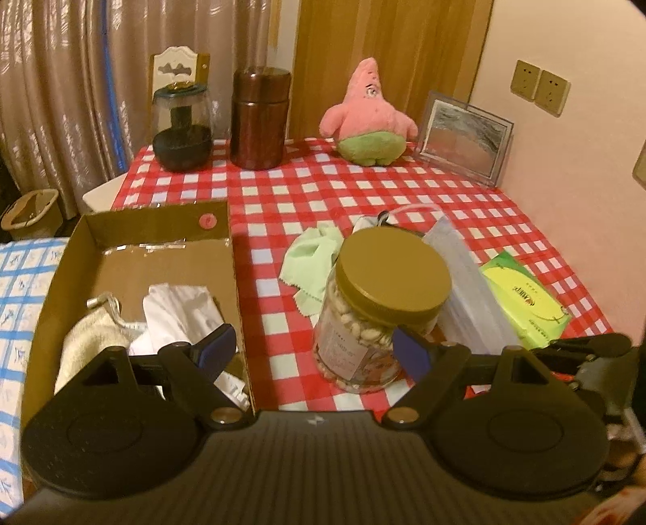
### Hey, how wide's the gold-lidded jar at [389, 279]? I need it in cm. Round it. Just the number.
9

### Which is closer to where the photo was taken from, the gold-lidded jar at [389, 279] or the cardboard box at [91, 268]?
gold-lidded jar

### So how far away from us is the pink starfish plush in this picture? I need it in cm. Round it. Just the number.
57

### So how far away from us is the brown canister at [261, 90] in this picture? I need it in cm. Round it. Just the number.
48

